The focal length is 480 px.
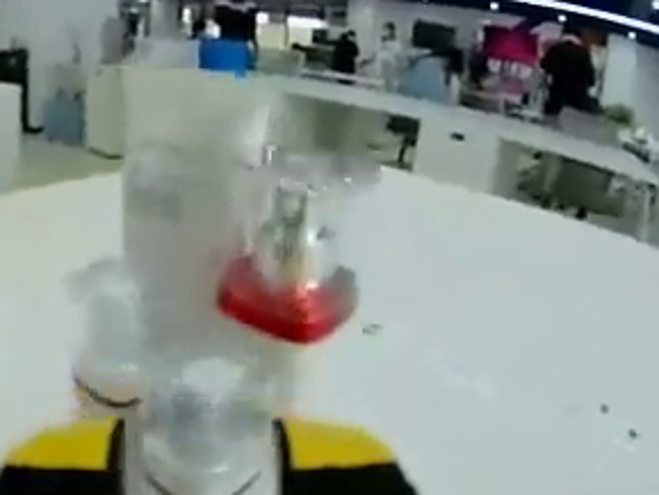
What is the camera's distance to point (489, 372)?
33.8 cm

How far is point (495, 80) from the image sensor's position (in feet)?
13.032

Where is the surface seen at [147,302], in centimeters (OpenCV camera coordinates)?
(-5.9, 1.9, 14.7)

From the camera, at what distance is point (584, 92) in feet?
10.650

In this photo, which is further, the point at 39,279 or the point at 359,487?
the point at 39,279

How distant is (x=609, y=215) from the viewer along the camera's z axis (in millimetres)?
2726

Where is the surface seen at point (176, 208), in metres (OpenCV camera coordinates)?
(-0.049, -0.013, 0.149)

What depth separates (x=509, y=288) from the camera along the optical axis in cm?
48.7

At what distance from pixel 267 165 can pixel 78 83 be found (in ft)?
13.787

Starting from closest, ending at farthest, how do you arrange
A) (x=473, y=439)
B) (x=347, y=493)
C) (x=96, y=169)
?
(x=347, y=493) < (x=473, y=439) < (x=96, y=169)

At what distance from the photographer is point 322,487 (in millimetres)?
83

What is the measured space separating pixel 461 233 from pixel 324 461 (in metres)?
0.566

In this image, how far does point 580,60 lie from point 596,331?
367.7cm

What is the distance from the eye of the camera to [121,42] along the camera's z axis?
3.322m

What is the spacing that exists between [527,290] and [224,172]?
42.9 centimetres

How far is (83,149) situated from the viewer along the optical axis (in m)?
3.500

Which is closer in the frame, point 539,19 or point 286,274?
point 286,274

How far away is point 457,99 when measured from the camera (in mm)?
3566

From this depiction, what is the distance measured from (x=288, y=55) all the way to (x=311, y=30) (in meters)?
1.366

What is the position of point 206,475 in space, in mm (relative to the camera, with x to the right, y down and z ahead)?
(-29, 61, 113)

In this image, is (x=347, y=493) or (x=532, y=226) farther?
(x=532, y=226)

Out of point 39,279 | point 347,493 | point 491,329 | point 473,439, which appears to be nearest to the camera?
point 347,493

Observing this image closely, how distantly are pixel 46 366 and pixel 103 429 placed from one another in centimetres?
20.4
